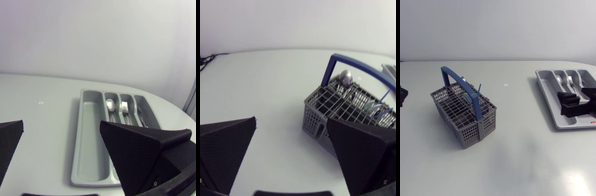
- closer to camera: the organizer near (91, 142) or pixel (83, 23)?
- the organizer near (91, 142)
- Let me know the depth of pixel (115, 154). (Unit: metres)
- 0.083 m
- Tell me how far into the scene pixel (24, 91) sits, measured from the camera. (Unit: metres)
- 0.509 m
